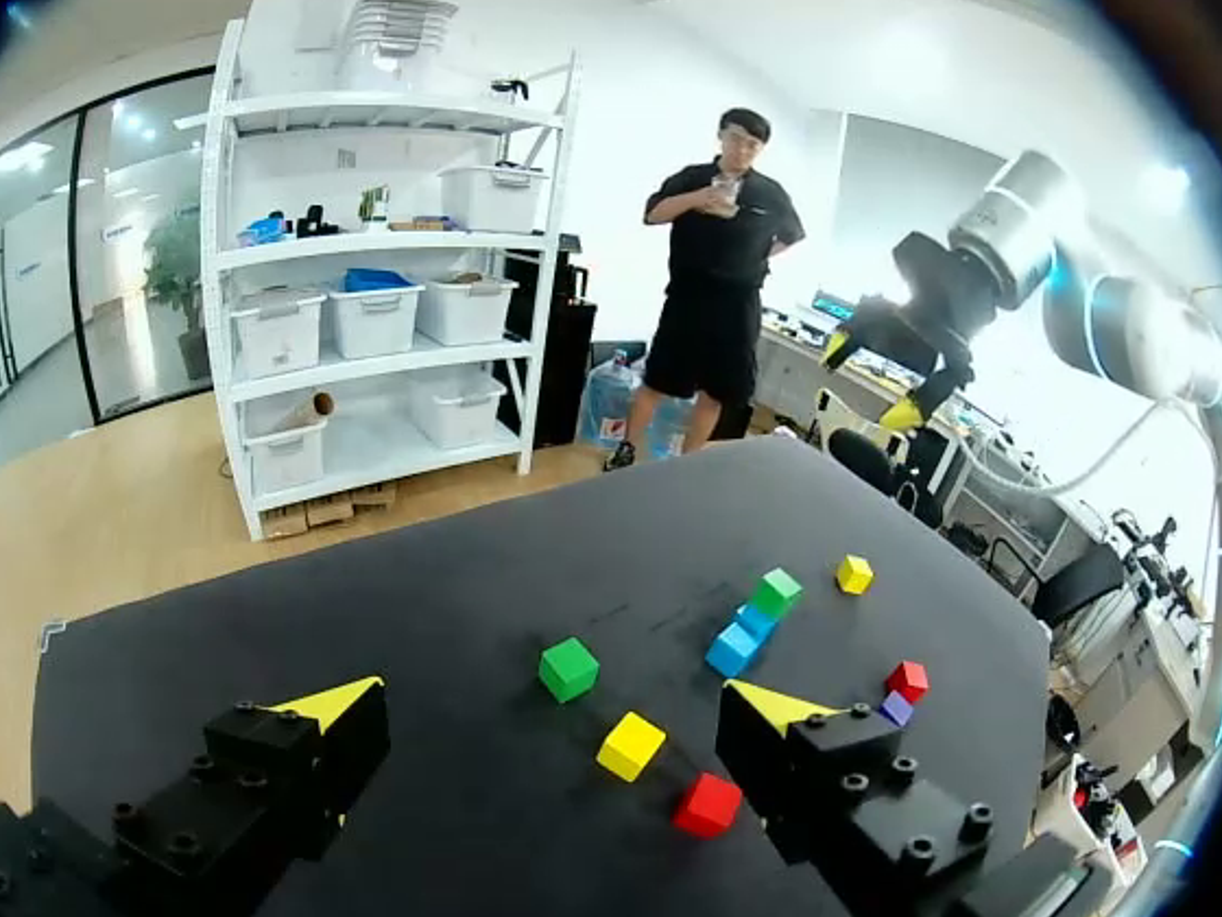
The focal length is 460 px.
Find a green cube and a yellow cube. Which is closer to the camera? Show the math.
Green cube: pixel (566, 667), depth ~ 30.4 cm
Yellow cube: pixel (629, 747), depth ~ 25.7 cm
Comparison: 25.7 < 30.4
Closer to the camera: yellow cube
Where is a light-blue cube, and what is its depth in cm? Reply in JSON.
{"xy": [736, 645], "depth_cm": 33.4}
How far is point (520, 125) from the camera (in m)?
1.188
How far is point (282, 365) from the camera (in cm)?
113.9
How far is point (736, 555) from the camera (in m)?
0.479
